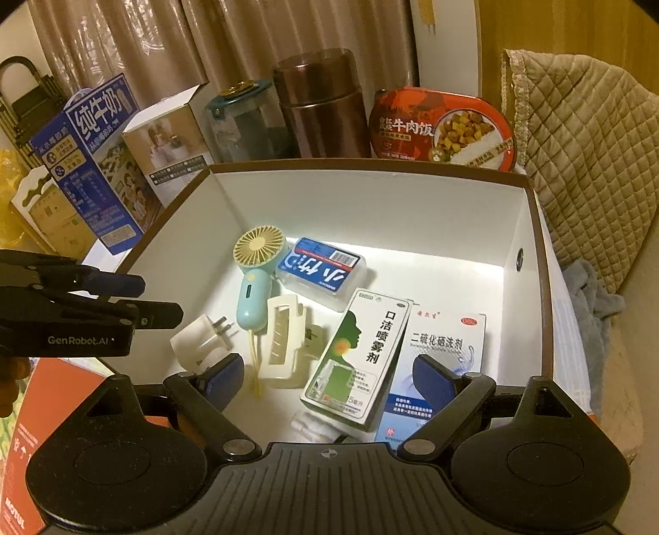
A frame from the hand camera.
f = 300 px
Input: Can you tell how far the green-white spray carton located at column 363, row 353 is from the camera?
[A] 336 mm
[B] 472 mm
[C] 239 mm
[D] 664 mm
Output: C
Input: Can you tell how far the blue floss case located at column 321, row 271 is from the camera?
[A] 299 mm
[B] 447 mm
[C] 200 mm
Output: A
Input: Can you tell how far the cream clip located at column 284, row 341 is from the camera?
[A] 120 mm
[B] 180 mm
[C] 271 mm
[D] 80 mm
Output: C
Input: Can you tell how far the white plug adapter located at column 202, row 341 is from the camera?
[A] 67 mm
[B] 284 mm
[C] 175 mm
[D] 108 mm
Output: B
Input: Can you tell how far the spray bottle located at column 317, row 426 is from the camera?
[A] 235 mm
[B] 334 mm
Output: A
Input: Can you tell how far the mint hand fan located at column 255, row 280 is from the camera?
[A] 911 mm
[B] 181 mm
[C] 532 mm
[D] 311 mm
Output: D
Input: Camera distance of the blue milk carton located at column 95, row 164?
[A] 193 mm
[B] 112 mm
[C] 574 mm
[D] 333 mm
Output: D
